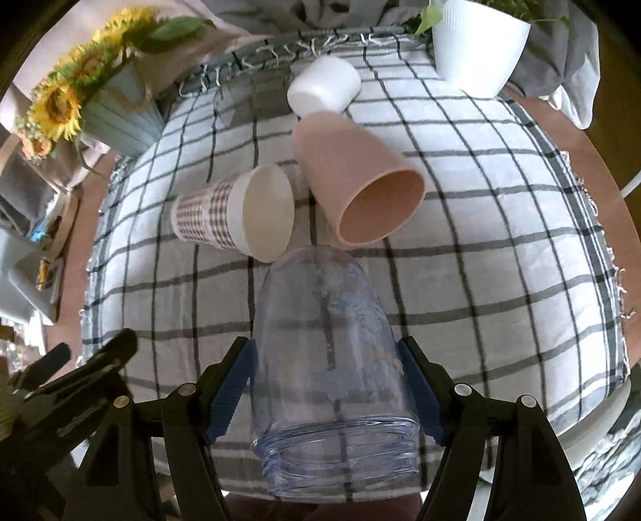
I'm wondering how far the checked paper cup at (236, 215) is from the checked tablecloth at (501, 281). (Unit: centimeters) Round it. 21 centimeters.
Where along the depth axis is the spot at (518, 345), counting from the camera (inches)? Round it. 6 inches.
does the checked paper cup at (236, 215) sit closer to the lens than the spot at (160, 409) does No.
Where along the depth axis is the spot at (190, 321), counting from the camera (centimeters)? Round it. 20 centimeters.
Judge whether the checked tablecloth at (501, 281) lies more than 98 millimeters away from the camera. Yes.
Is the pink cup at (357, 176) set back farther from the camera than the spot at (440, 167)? No.
